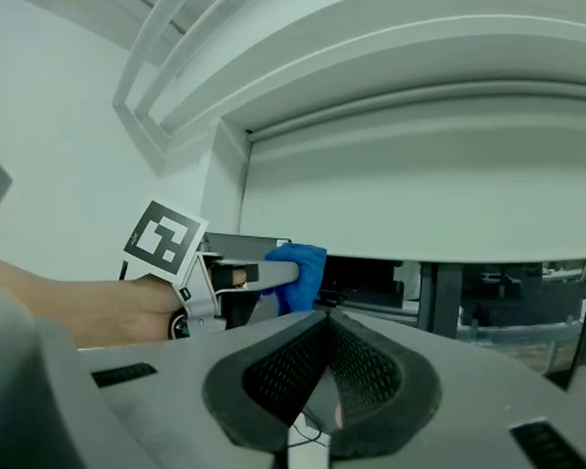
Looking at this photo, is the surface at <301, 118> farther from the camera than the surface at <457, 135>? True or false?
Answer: True
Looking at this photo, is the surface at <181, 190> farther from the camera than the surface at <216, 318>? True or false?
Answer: True
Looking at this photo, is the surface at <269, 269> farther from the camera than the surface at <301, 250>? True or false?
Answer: False
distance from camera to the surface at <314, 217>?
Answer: Approx. 0.746 m
